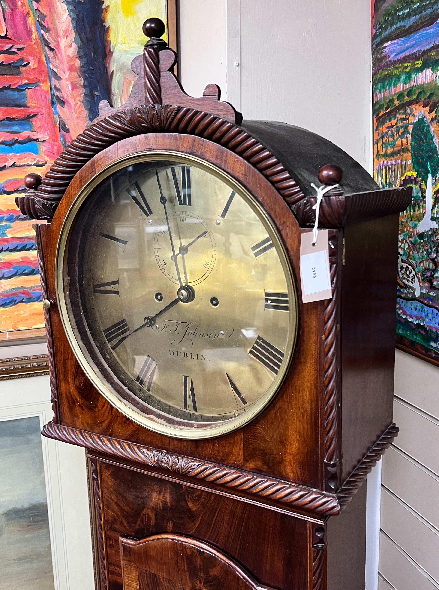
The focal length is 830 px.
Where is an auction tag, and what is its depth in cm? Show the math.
Location: (315, 267)
Edges: (311, 231), (316, 300)
Size in the image = √((316 − 311)² + (300 − 231)²) = 69 px
Real size ≈ 7.6 cm
Distance from the camera = focal length × real size / size in the image = 830 × 7.6 / 69 = 91.4 cm
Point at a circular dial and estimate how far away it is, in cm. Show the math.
Location: (178, 297)
Edges: (138, 158), (223, 432)
Size in the image = √((223 − 138)² + (432 − 158)²) = 287 px
Real size ≈ 35.4 cm
Distance from the camera = focal length × real size / size in the image = 830 × 35.4 / 287 = 102.4 cm
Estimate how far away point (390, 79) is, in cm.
128.7
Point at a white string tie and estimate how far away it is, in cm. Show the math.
Location: (317, 206)
Edges: (312, 245), (323, 184)
Size in the image = √((323 − 312)² + (245 − 184)²) = 62 px
Real size ≈ 6.5 cm
Distance from the camera = focal length × real size / size in the image = 830 × 6.5 / 62 = 87.0 cm
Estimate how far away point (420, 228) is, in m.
1.249
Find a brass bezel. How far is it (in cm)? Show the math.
Location: (81, 348)
Edges: (128, 157), (208, 438)
Size in the image = √((208 − 128)² + (438 − 157)²) = 292 px
Real size ≈ 36.1 cm
Distance from the camera = focal length × real size / size in the image = 830 × 36.1 / 292 = 102.6 cm
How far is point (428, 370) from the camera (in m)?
1.273
